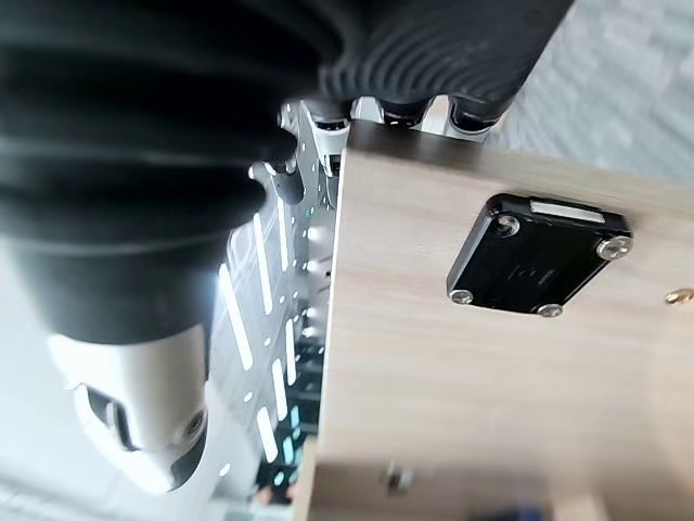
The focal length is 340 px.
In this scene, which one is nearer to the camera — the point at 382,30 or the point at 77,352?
the point at 382,30

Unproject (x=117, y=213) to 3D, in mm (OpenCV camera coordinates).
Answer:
(-34, -10, 55)

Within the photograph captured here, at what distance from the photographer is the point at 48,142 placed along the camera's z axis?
0.157 feet

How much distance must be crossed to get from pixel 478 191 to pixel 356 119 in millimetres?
46

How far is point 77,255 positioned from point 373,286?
10.1 cm

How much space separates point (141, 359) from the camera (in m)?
0.08

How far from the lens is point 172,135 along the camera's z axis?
54mm

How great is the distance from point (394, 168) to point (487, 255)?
4.2cm

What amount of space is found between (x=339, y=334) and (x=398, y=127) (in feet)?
0.34

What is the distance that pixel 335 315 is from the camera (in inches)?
6.42

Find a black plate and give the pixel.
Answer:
(537, 267)

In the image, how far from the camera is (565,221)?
0.332 feet

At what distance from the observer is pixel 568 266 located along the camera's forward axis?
0.11 metres

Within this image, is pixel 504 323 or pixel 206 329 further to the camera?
pixel 504 323

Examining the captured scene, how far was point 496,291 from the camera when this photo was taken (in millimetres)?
119

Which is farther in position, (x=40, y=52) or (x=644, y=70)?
(x=644, y=70)

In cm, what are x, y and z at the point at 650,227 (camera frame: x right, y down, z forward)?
(10.3, -1.6, 11.0)

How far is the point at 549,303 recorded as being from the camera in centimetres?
12.1
